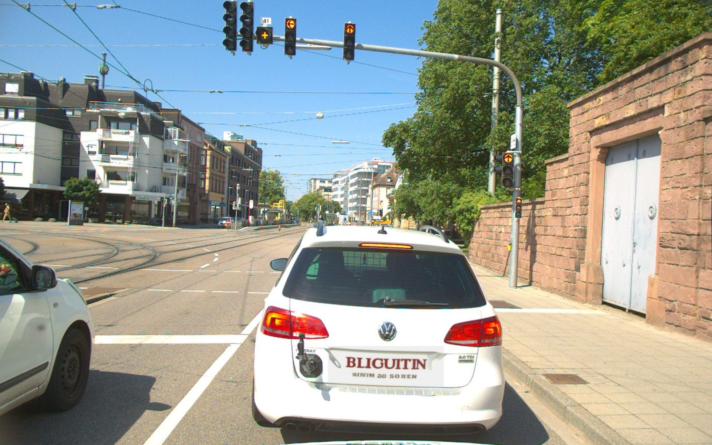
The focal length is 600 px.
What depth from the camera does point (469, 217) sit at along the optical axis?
2220 centimetres

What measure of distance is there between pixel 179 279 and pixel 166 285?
1.50 m

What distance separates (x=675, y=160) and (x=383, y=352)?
701cm

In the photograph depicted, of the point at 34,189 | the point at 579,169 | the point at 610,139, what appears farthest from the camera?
the point at 34,189

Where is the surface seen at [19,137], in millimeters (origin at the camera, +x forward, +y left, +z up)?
(63664, 36371, 8217)

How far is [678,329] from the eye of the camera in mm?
8376

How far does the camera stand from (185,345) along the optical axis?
278 inches

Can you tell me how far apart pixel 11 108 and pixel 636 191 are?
2694 inches

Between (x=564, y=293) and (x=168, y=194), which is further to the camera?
(x=168, y=194)

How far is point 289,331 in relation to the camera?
3689 millimetres

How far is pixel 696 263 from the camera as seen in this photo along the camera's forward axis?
804 cm

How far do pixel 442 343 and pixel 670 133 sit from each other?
6.91 meters

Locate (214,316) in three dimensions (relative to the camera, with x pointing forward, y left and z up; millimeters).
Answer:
(9017, 2211, -1405)

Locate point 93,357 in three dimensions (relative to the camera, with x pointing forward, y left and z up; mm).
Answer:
(4968, 2229, -1095)

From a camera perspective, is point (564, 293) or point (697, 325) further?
point (564, 293)

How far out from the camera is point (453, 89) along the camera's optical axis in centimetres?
2351

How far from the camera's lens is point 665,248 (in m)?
8.83

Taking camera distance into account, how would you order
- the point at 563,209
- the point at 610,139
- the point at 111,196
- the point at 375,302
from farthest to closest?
1. the point at 111,196
2. the point at 563,209
3. the point at 610,139
4. the point at 375,302

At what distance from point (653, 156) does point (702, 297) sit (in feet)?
9.25

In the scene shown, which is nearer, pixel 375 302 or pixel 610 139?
pixel 375 302

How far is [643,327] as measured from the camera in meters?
8.70

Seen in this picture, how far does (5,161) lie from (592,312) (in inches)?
2681

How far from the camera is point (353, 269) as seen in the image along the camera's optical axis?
12.0ft
